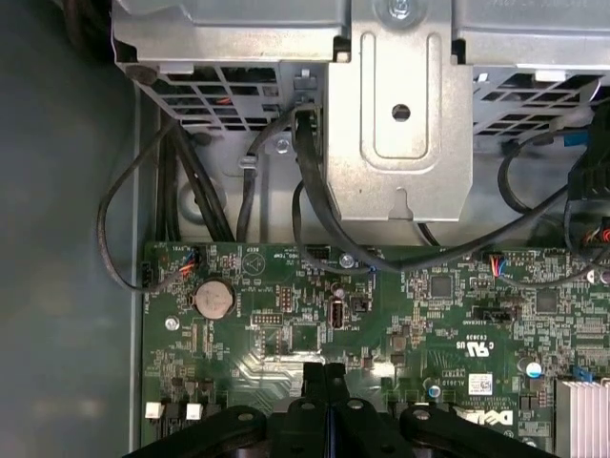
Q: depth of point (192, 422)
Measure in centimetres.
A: 19.6
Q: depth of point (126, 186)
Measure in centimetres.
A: 18.8
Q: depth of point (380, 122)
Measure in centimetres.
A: 12.4
